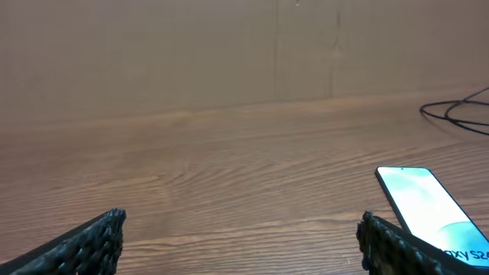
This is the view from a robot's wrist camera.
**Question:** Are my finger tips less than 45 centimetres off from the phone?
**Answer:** Yes

